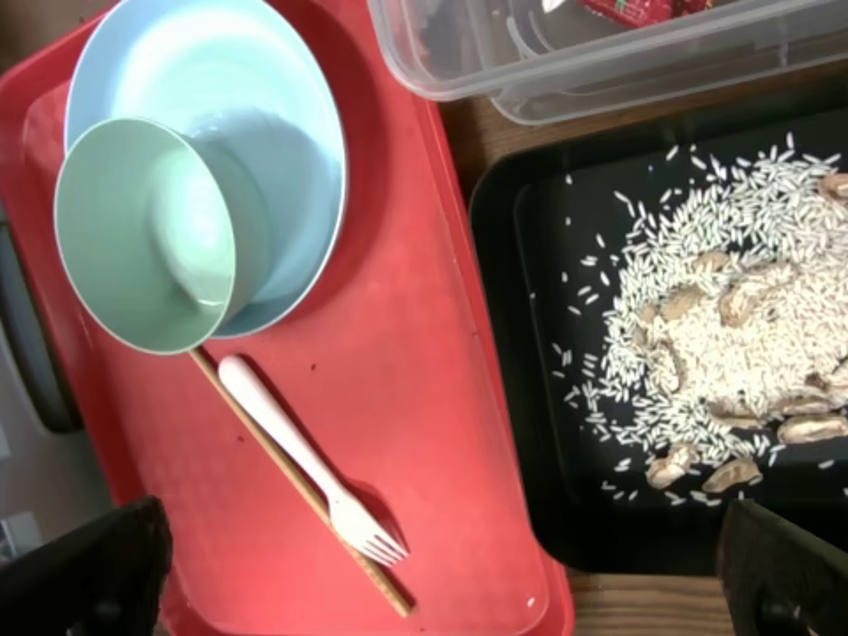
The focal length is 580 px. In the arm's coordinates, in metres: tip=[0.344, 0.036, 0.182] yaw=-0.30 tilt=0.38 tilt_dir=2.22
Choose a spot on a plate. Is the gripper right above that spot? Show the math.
Plate: pixel (198, 64)
Going straight down, the gripper lands at: (570, 311)
Error right in the picture ≈ -0.200 m
Error up in the picture ≈ 0.121 m
Picture right, in the arm's axes = (cos(yaw), sin(yaw)) = (cos(-0.30), sin(-0.30)) = (0.955, -0.296)
Picture up, in the arm's axes = (-sin(yaw), cos(yaw)) = (0.296, 0.955)
Move = error right × picture right + error up × picture up = -0.200 × (0.955, -0.296) + 0.121 × (0.296, 0.955) = (-0.155, 0.175) m
Target = tip + move = (0.344, 0.036) + (-0.155, 0.175) = (0.189, 0.211) m
Length of the move = √((-0.155)² + 0.175²) = 0.234 m
Lined up (within 0.02 m)? 0.234 ≥ 0.02, so no
